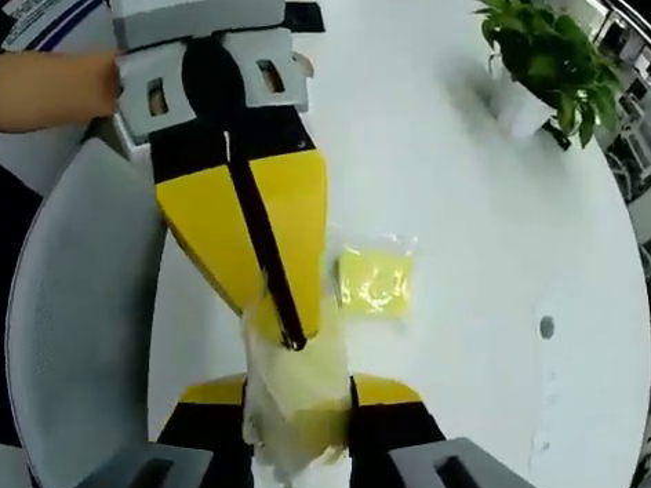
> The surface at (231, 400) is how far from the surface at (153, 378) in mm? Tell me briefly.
About 299 millimetres, straight-line.
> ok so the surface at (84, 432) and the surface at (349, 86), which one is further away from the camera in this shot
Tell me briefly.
Looks like the surface at (349, 86).
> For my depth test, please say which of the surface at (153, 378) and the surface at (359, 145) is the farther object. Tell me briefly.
I'd go with the surface at (359, 145).
